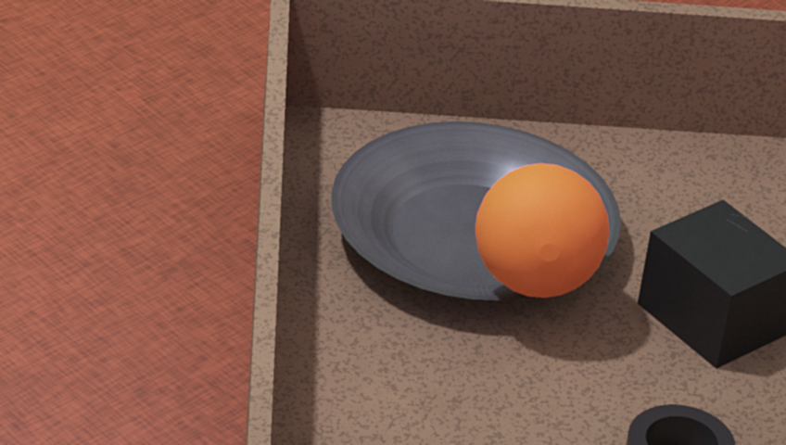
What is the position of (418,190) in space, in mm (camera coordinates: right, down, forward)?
(13, -16, 1334)

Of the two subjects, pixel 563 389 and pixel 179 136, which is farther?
pixel 179 136

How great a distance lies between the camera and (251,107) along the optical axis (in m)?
1.390

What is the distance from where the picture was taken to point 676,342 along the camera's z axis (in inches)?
49.83

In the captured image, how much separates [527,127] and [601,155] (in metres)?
0.042

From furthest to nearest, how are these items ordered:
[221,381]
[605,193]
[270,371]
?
[605,193] > [221,381] > [270,371]

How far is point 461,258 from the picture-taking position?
129.6cm

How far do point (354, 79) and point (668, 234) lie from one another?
20.6cm

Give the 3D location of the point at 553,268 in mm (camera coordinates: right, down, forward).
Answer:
(72, 21, 1220)

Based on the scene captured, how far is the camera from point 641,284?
1278 mm

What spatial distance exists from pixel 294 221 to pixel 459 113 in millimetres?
127

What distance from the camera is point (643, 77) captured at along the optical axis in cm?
138.0

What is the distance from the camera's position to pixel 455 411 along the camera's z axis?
1.215 meters

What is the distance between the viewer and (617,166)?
137.2 cm

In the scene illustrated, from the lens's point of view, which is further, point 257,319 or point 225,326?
point 225,326

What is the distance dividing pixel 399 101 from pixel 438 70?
2.7 cm

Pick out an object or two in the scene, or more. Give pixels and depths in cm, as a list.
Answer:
- block (716, 283): 123.3 cm

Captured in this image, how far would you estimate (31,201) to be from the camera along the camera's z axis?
131.3 cm
